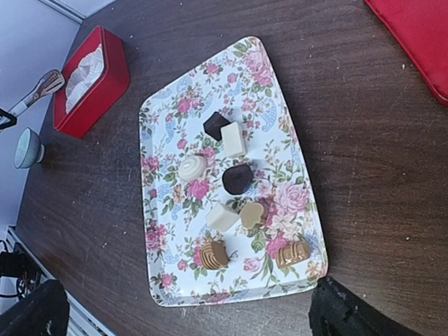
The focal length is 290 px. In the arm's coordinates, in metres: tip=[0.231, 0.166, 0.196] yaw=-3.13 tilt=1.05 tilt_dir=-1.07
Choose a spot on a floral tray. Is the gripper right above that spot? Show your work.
Floral tray: pixel (235, 84)
Spot straight below the gripper: (320, 276)
Offset right in the image ≈ -0.063 m
Offset up in the image ≈ 0.230 m
Image right, in the arm's axes = (cos(yaw), sin(yaw)) = (cos(-3.13), sin(-3.13)) = (-1.000, -0.012)
Image up, in the arm's axes = (-sin(yaw), cos(yaw)) = (0.012, -1.000)
Move = offset right × image right + offset up × image up = -0.063 × (-1.000, -0.012) + 0.230 × (0.012, -1.000) = (0.066, -0.229) m
Goal = tip + move = (0.231, 0.166) + (0.066, -0.229) = (0.297, -0.063) m
Length of the move = √(0.066² + (-0.229)²) = 0.238 m
Lined up (within 0.02 m)? 0.238 ≥ 0.02, so no
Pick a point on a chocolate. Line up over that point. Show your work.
Chocolate: pixel (237, 176)
Spot straight below the gripper: (320, 276)
Offset right in the image ≈ -0.067 m
Offset up in the image ≈ 0.107 m
Image right, in the arm's axes = (cos(yaw), sin(yaw)) = (cos(-3.13), sin(-3.13)) = (-1.000, -0.012)
Image up, in the arm's axes = (-sin(yaw), cos(yaw)) = (0.012, -1.000)
Move = offset right × image right + offset up × image up = -0.067 × (-1.000, -0.012) + 0.107 × (0.012, -1.000) = (0.068, -0.106) m
Goal = tip + move = (0.231, 0.166) + (0.068, -0.106) = (0.299, 0.060) m
Length of the move = √(0.068² + (-0.106)²) = 0.126 m
Lined up already (within 0.02 m)? 0.126 ≥ 0.02, so no
